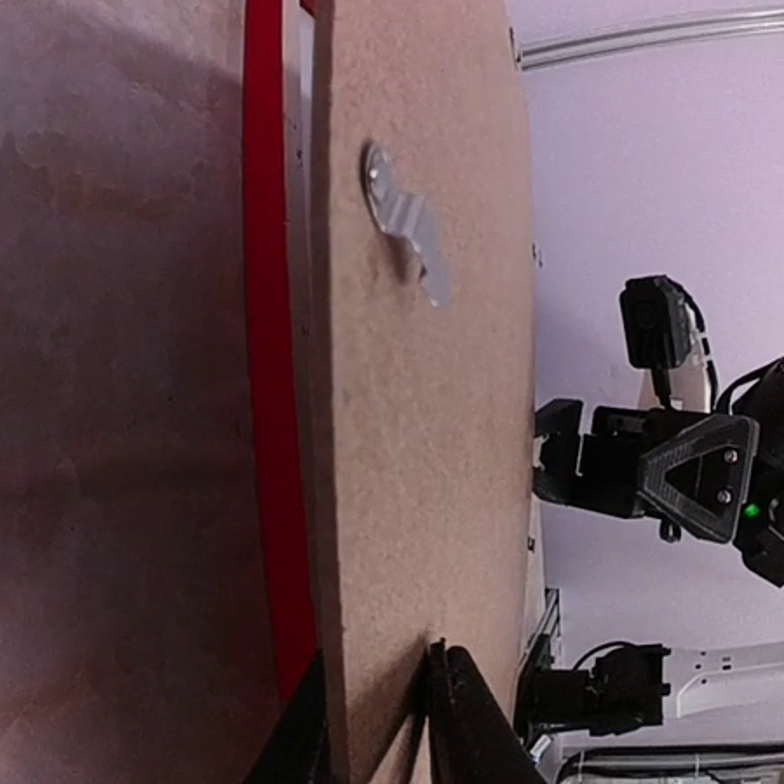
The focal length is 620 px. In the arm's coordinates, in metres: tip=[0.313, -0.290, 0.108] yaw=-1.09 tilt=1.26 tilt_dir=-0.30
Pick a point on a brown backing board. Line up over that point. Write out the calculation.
Brown backing board: pixel (438, 558)
Going straight down, the gripper lands at: (39, 614)
Gap right in the image ≈ 0.004 m
Gap up in the image ≈ 0.018 m
Image right, in the arm's axes = (cos(yaw), sin(yaw)) = (cos(-1.09), sin(-1.09)) = (0.462, -0.887)
Image up, in the arm's axes = (-sin(yaw), cos(yaw)) = (0.887, 0.462)
Move = gap right × image right + gap up × image up = 0.004 × (0.462, -0.887) + 0.018 × (0.887, 0.462) = (0.018, 0.005) m
Goal = tip + move = (0.313, -0.290) + (0.018, 0.005) = (0.331, -0.285) m
Length of the move = √(0.018² + 0.005²) = 0.019 m
Already lined up (within 0.02 m)? 0.019 < 0.02, so yes
